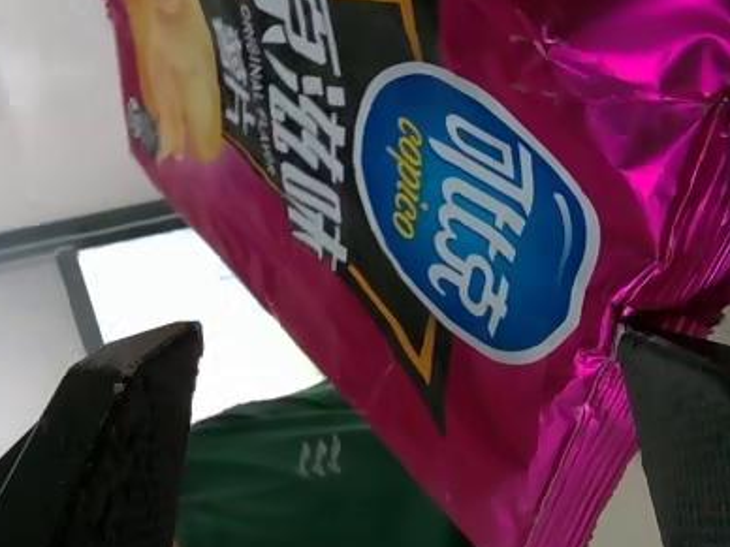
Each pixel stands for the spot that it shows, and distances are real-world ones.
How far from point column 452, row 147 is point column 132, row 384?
approximately 2.4 inches
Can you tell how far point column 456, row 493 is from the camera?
approximately 5.6 inches
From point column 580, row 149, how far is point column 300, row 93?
approximately 2.7 inches
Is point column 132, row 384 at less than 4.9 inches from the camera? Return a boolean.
true
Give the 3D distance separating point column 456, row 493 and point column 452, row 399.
approximately 0.8 inches
